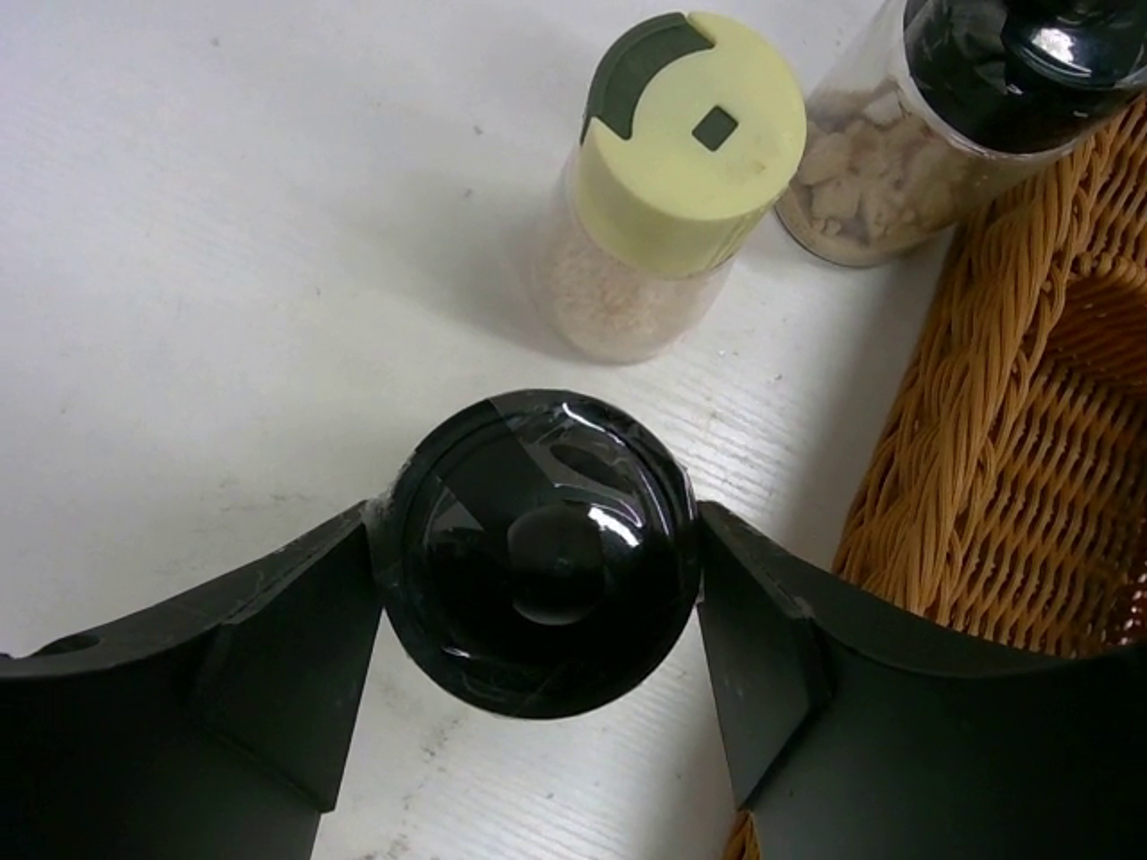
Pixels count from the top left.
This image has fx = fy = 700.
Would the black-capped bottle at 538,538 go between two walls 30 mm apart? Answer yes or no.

No.

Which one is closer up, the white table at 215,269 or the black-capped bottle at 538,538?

The black-capped bottle.

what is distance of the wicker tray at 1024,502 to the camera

249 mm.

